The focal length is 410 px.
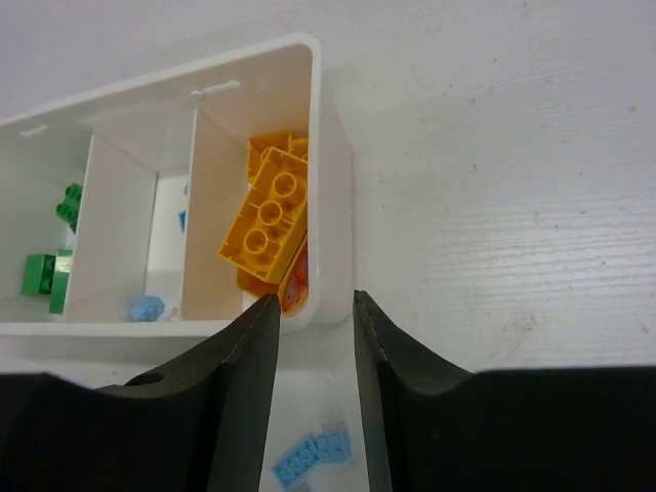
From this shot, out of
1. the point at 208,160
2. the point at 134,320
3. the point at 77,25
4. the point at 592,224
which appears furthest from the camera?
the point at 77,25

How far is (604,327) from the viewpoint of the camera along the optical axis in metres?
0.204

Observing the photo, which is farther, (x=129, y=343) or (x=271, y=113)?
(x=129, y=343)

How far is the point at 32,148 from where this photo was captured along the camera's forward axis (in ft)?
0.965

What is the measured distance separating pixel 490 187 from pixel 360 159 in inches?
3.34

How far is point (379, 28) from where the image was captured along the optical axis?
289 mm

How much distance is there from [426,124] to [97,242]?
229mm

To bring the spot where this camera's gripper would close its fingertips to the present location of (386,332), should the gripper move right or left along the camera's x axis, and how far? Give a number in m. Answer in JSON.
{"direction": "right", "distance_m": 0.019}

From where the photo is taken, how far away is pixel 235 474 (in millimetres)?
80

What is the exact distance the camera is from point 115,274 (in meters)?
0.278

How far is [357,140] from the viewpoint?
27.6 cm

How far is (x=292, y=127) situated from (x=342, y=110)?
46 millimetres

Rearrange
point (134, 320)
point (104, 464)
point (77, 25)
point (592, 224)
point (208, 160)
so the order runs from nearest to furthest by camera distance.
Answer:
1. point (104, 464)
2. point (592, 224)
3. point (208, 160)
4. point (134, 320)
5. point (77, 25)

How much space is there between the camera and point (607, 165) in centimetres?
21.9

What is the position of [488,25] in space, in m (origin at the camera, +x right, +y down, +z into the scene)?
(0.103, -0.146, 0.261)

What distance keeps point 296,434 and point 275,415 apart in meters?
0.018

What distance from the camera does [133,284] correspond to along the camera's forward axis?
0.963ft

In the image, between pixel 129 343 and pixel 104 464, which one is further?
pixel 129 343

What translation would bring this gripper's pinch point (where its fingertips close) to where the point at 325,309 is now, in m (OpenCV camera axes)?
(0.003, 0.009, 0.038)

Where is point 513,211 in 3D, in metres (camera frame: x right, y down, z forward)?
(0.105, -0.021, 0.231)

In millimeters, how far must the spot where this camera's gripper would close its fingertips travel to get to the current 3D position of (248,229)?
77

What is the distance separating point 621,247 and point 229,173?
0.231 m

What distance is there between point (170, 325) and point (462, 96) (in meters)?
0.217

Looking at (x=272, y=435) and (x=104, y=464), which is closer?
(x=104, y=464)

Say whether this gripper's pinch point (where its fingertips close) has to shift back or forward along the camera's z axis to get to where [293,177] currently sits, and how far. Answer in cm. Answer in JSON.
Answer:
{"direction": "forward", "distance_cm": 5.5}

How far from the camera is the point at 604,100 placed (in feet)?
0.744

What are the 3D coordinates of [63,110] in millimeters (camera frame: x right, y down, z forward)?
(-166, -86, 249)
